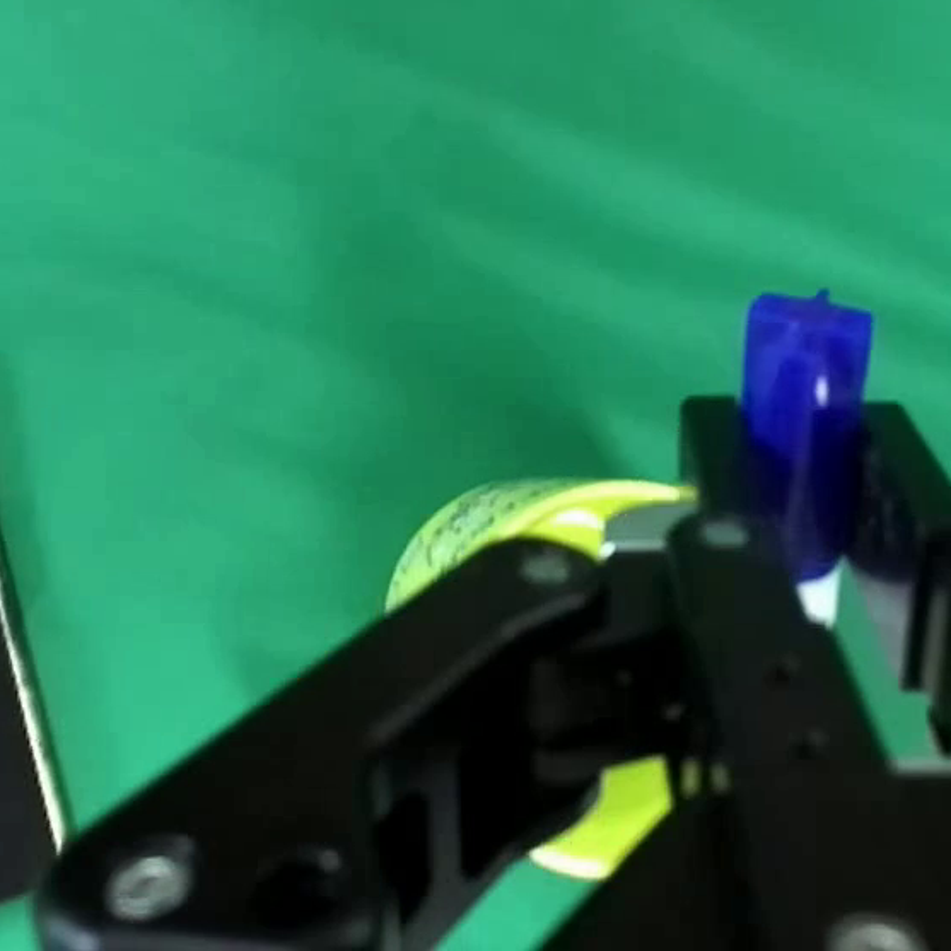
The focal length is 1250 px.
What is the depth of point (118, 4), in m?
0.348
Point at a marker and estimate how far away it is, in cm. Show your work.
Location: (808, 405)
Opposite edges: (746, 434), (862, 442)
Apparent span = √((862 − 746)² + (442 − 434)²) = 116 px
Actual span ≈ 1.5 cm
Distance from the camera = focal length × actual span ÷ apparent span = 1250 × 1.5 ÷ 116 = 16.2 cm
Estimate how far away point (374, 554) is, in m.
0.355
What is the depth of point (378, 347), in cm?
36.0
